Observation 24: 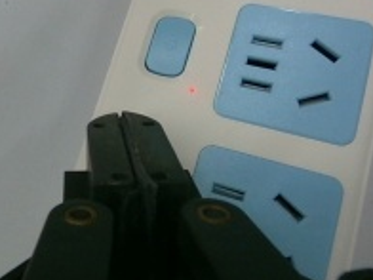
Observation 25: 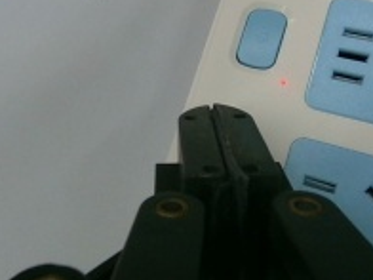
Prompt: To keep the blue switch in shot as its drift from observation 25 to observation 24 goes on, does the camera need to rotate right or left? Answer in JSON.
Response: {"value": "left"}

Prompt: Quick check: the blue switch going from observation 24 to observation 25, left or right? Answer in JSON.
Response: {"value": "right"}

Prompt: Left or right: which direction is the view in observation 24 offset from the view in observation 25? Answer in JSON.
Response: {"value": "right"}

